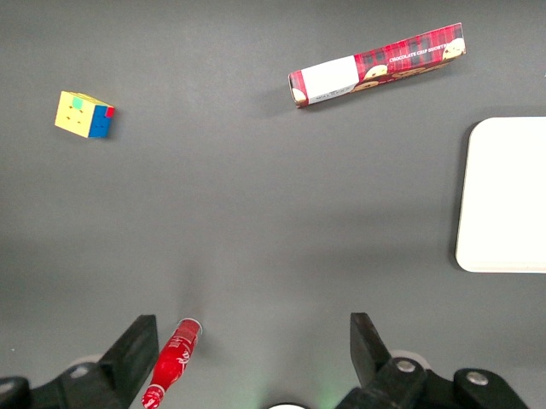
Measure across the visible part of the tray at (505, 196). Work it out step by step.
Real size ≈ 27.1 cm
Edges: (500, 118), (500, 272)
Size in the image = 272 - 118 = 154 px
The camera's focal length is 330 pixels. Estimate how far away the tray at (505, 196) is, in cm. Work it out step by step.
Distance from the camera = focal length * real size / size in the image = 330 * 27.1 / 154 = 58.1 cm
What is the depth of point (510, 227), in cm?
57.8
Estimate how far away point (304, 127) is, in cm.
55.2
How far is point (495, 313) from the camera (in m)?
0.610
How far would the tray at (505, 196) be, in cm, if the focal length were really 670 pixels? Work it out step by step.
Distance from the camera = focal length * real size / size in the image = 670 * 27.1 / 154 = 117.9 cm
